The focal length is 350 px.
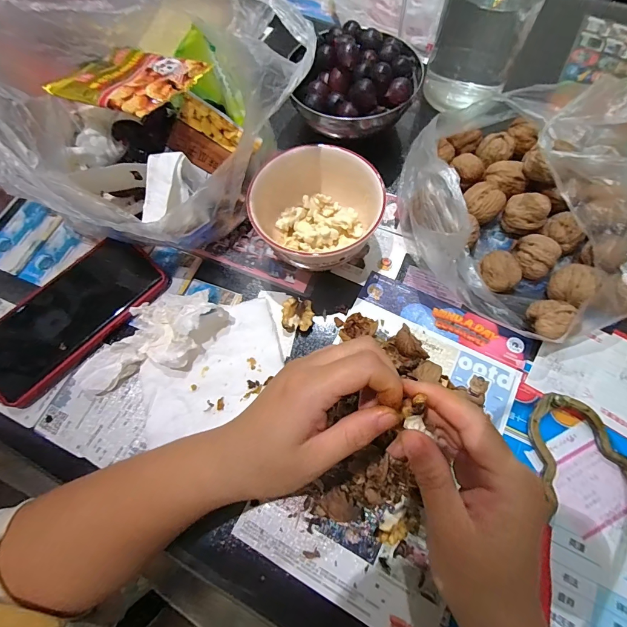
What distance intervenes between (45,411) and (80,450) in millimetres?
51

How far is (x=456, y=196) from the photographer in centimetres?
24.4

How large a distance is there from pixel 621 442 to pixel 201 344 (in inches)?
13.82

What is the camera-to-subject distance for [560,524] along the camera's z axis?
25.8cm

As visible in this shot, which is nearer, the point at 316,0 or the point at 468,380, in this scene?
the point at 468,380

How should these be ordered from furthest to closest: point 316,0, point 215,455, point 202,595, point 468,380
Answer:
1. point 316,0
2. point 202,595
3. point 468,380
4. point 215,455

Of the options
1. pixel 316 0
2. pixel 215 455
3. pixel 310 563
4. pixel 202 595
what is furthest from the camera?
pixel 316 0

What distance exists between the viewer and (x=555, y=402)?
27.8cm

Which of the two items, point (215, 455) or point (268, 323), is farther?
point (268, 323)

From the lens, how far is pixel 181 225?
277 millimetres

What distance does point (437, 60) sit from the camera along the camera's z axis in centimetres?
38.4

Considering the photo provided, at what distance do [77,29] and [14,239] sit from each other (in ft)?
0.692

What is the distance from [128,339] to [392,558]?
26.7 centimetres

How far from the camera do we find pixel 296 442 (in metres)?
0.172

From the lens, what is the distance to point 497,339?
31.3cm

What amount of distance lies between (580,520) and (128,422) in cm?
35.7

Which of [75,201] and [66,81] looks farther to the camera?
[66,81]

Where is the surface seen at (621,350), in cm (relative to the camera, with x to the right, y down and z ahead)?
(26.5, 3.2, 30.4)

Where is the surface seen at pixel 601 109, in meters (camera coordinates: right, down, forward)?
(0.231, -0.164, 0.283)

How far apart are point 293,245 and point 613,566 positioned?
339 millimetres

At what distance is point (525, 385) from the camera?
0.972ft

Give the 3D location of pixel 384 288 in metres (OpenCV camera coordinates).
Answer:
(0.067, -0.023, 0.334)

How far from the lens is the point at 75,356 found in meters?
0.310
